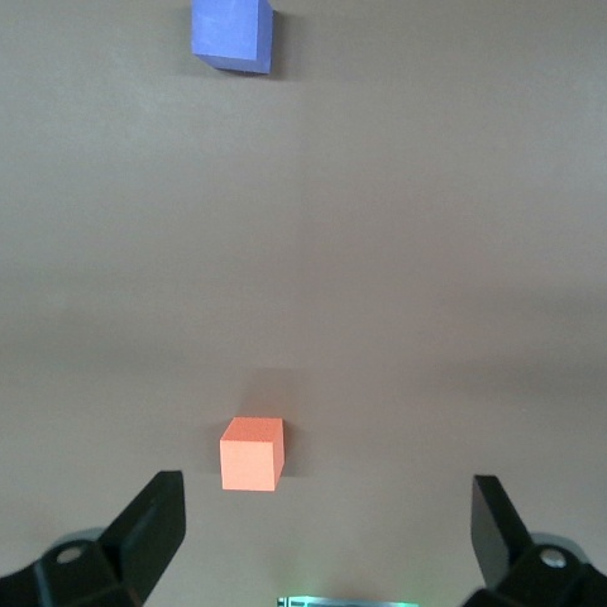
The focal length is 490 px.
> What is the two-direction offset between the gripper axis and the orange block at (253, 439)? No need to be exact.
left 113mm, down 138mm
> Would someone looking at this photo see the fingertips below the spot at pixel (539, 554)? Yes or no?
no
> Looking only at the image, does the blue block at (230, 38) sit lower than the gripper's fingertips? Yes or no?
no
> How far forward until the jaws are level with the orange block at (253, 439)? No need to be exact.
about 382mm
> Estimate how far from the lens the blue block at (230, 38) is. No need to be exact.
about 439mm
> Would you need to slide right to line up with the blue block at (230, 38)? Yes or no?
no
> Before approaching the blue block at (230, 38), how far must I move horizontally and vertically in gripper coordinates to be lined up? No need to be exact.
left 107mm, up 267mm
